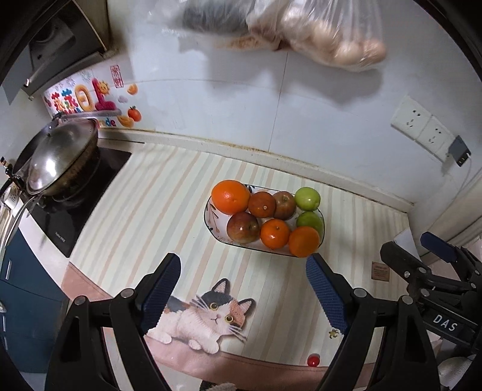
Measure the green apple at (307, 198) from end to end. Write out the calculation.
Actual span ≈ 5.1 cm
Opposite edges: (302, 209), (312, 188)
Apparent span = √((312 - 302)² + (209 - 188)²) = 23 px
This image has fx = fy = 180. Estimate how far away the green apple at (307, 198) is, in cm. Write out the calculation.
Distance = focal length × actual span / apparent span = 180 × 5.1 / 23 = 39.9 cm
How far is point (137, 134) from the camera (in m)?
0.52
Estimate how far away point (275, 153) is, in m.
0.47
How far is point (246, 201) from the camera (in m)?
0.37
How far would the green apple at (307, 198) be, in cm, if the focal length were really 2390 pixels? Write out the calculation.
Distance = focal length × actual span / apparent span = 2390 × 5.1 / 23 = 530.0 cm
